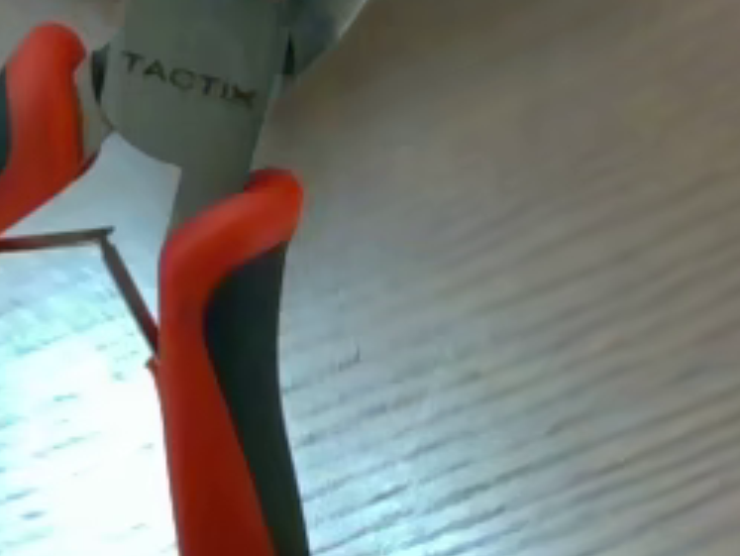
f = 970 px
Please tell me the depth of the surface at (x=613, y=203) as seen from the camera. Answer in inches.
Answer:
6.1 in.
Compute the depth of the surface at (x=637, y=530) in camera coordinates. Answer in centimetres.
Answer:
18.0 cm.
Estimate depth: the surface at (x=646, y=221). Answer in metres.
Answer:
0.157 m.
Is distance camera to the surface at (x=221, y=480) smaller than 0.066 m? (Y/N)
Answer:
N.
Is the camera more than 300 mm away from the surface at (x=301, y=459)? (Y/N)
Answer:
N.
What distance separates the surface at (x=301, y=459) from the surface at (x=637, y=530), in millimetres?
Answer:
63 mm.
